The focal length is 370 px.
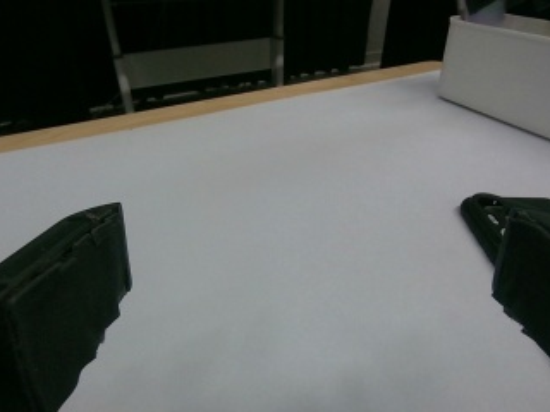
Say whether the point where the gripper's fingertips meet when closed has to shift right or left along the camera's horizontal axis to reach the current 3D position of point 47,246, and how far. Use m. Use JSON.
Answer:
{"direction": "left", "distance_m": 0.052}

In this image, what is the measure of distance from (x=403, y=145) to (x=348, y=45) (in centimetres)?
247.4

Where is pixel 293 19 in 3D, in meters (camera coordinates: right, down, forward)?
(0.113, -1.160, 2.314)

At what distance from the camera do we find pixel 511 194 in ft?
1.00

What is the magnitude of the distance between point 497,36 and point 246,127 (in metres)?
0.28

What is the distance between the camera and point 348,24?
8.193 ft

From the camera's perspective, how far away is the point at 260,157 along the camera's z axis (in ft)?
1.16

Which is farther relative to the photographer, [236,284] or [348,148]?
[348,148]

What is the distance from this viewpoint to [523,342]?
0.19 metres

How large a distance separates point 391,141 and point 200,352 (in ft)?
0.94

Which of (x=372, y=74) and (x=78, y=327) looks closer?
(x=78, y=327)

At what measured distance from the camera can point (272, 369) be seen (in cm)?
17.9

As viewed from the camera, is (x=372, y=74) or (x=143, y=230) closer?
(x=143, y=230)

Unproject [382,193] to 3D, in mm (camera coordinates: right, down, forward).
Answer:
(88, -11, 306)

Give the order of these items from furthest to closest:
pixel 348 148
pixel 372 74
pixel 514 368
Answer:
pixel 372 74
pixel 348 148
pixel 514 368

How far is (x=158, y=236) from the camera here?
259 millimetres

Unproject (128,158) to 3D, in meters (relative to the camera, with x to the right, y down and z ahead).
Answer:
(-0.137, -0.044, 0.348)

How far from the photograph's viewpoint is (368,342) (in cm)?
19.2

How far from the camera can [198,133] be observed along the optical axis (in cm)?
39.7

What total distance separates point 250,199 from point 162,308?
0.376 feet

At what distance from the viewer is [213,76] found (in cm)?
180.2

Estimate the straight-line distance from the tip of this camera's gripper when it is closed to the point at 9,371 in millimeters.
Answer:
78

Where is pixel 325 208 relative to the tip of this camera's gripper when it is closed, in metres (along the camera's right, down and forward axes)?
(0.029, -0.006, 0.174)

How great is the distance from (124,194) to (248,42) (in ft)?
5.47

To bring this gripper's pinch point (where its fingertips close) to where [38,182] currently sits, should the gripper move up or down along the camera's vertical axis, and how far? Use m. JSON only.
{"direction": "up", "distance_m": 0.027}

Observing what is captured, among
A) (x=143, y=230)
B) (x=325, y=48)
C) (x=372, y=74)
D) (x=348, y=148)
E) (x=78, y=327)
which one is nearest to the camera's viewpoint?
(x=78, y=327)

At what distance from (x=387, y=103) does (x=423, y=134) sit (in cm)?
9.1
